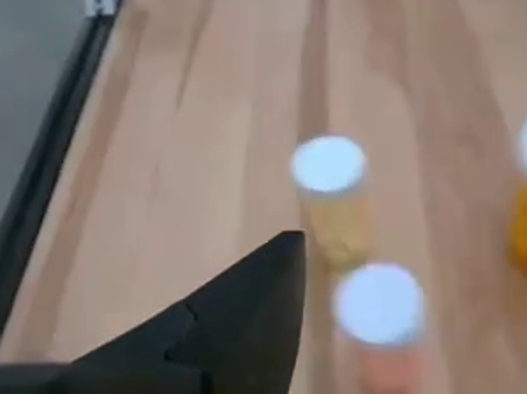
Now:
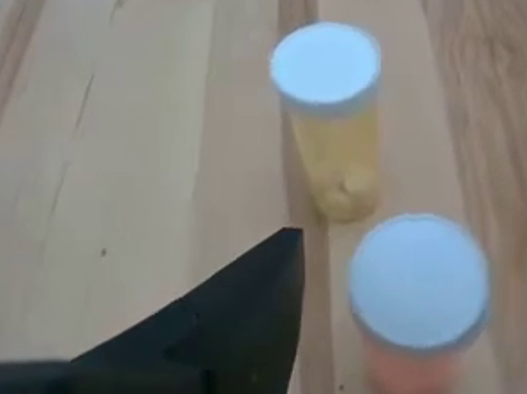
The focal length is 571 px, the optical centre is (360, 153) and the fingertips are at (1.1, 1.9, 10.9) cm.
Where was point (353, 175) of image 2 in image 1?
[350, 239]
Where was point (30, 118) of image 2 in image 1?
[114, 195]
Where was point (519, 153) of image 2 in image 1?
[475, 220]
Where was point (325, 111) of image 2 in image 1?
[328, 197]
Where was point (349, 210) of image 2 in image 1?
[347, 262]
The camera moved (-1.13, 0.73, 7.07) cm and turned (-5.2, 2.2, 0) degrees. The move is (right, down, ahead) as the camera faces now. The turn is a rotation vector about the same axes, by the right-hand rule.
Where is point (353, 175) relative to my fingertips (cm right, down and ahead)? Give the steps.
Same point in image 1: (350, 239)
Lens distortion: small
Corrected for the turn = (350, 239) rotated by (5.2, -2.2, 0) degrees = (328, 187)
Shift in x = 328 - 353 = -25 px
Pixels from centre = 328 - 360 = -32 px
Depth = (focal length × move right - pixels from centre × move ahead) / shift = (571 × (-1.13) - (-32) × 7.07) / (-25) = (-645.23 - (-226.24)) / (-25) = -418.99 / (-25) = 16.8 cm
Right of the camera = (x - centre x) × depth / focal length = (353 - 360) × 16.8 / 571 = -0.2 cm
Down from the camera = (y - centre y) × depth / focal length = (175 - 153) × 16.8 / 571 = 0.6 cm
From the fingertips = (right, down, depth) - fingertips = (-0.2, 0.6, 16.8) - (1.1, 1.9, 10.9) = (-1.3, -1.3, 5.9) cm
Between the fingers? no
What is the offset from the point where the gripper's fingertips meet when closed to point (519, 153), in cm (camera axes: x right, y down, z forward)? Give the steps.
Same point in image 1: (475, 220)
Lens distortion: small
Corrected for the turn = (475, 220) rotated by (5.2, -2.2, 0) degrees = (452, 168)
Shift in x = 452 - 519 = -67 px
Pixels from centre = 452 - 360 = 92 px
Depth = (focal length × move right - pixels from centre × move ahead) / shift = (571 × (-1.13) - 92 × 7.07) / (-67) = (-645.23 - 650.44) / (-67) = -1295.67 / (-67) = 19.3 cm
Right of the camera = (x - centre x) × depth / focal length = (519 - 360) × 19.3 / 571 = 5.4 cm
Down from the camera = (y - centre y) × depth / focal length = (153 - 153) × 19.3 / 571 = 0.0 cm
From the fingertips = (right, down, depth) - fingertips = (5.4, 0.0, 19.3) - (1.1, 1.9, 10.9) = (4.3, -1.9, 8.4) cm
Between the fingers? no
